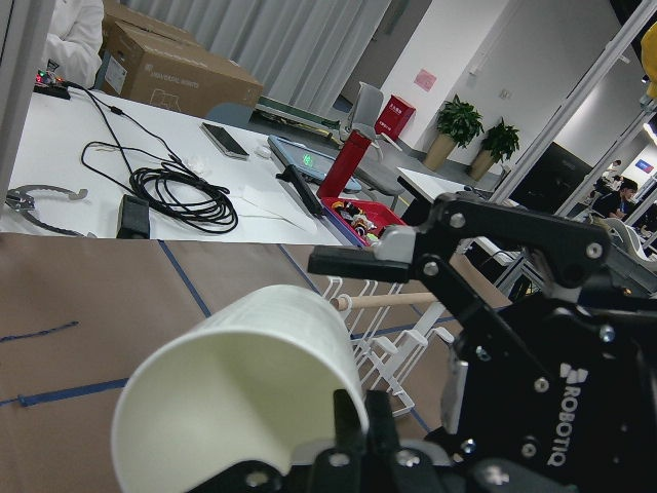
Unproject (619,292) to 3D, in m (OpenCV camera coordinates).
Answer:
(0.113, 0.017, 0.187)

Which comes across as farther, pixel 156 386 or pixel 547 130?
pixel 547 130

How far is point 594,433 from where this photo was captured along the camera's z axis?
0.164 metres

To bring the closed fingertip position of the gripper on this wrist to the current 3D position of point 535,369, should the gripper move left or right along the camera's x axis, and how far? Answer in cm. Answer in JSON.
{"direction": "right", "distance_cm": 5.9}

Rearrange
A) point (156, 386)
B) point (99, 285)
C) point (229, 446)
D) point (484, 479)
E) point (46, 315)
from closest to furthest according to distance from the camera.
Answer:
point (484, 479) → point (156, 386) → point (229, 446) → point (46, 315) → point (99, 285)

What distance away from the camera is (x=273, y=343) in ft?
0.697

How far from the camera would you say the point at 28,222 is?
2.311 feet

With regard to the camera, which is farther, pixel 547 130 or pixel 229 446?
pixel 547 130

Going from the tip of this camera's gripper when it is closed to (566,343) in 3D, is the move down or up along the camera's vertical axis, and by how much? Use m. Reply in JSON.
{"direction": "up", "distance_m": 0.024}

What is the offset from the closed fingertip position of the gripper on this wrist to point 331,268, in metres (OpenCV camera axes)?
(-0.012, -0.050, 0.008)

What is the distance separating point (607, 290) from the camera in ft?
0.602

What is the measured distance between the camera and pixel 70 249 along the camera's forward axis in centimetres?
60.3

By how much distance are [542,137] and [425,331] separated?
31.58 inches

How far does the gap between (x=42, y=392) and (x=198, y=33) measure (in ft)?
12.252

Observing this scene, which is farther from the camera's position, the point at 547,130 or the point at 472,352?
the point at 547,130

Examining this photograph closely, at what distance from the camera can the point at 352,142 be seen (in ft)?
4.356

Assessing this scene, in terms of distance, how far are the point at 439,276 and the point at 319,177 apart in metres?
1.312

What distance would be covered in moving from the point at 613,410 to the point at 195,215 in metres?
0.882

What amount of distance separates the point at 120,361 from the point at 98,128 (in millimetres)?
730

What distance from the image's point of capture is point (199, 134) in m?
1.329

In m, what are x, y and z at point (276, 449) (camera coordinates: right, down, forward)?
(-0.023, 0.085, 0.202)

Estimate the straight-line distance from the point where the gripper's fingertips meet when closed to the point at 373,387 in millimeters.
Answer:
554

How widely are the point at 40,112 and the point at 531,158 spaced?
1.161 meters

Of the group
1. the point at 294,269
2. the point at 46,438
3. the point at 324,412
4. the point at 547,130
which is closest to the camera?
the point at 324,412

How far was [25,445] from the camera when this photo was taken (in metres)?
0.395

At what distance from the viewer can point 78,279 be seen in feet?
1.869

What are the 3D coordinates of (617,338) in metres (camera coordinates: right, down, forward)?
(0.099, 0.031, 0.164)
